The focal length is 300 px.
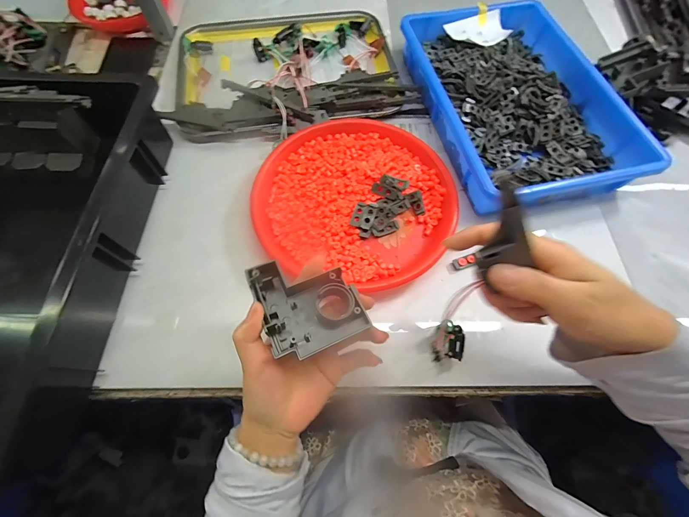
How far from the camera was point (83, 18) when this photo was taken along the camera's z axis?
0.568 m

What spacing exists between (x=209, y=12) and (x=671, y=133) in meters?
0.847

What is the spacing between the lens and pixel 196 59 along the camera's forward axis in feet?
1.707

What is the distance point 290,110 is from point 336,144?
0.081 meters

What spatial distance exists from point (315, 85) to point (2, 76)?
0.389 metres

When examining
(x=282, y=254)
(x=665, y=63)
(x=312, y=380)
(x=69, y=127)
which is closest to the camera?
(x=312, y=380)

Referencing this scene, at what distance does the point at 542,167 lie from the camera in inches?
16.85

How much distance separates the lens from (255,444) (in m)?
0.245

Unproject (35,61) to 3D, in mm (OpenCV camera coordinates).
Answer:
(-530, -337, 519)

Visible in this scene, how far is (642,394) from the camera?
0.773 feet

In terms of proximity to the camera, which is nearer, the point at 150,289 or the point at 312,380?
the point at 312,380

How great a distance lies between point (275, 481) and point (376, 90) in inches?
20.50

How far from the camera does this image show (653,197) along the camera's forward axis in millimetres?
427

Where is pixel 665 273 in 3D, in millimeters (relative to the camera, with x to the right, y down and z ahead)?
(411, 19, 388)

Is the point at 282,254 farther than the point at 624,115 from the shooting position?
No

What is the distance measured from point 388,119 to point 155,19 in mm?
451

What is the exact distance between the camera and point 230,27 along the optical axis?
0.557 meters

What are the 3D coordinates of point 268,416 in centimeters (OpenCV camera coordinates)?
(-5.9, 12.3, 23.7)

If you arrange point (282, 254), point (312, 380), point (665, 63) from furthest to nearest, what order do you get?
point (665, 63), point (282, 254), point (312, 380)

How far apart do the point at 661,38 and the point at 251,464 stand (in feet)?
3.039

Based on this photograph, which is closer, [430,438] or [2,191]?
[430,438]

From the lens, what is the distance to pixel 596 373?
24.6 centimetres

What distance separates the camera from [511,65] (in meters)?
0.480
